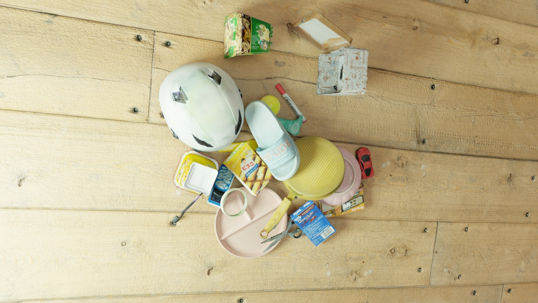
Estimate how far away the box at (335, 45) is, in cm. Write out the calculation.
Edges: (320, 14), (320, 95)
Real span across the view ≈ 23.6 cm
Span in pixels = 95 − 14 = 81 px
Focal length ≈ 390 px
Depth = focal length × real span / span in pixels = 390 × 23.6 / 81 = 113.6 cm
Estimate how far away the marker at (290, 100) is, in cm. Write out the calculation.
Edges: (276, 84), (304, 122)
Real span across the view ≈ 14.5 cm
Span in pixels = √((304 − 276)² + (122 − 84)²) = 47 px
Depth = focal length × real span / span in pixels = 390 × 14.5 / 47 = 120.3 cm
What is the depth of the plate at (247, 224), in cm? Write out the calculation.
Edges: (214, 222), (287, 222)
Real span across the view ≈ 22.4 cm
Span in pixels = 287 − 214 = 73 px
Depth = focal length × real span / span in pixels = 390 × 22.4 / 73 = 119.7 cm
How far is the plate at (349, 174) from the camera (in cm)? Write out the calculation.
Edges: (349, 151), (331, 205)
Real span across the view ≈ 18.1 cm
Span in pixels = √((349 − 331)² + (205 − 151)²) = 57 px
Depth = focal length × real span / span in pixels = 390 × 18.1 / 57 = 123.8 cm
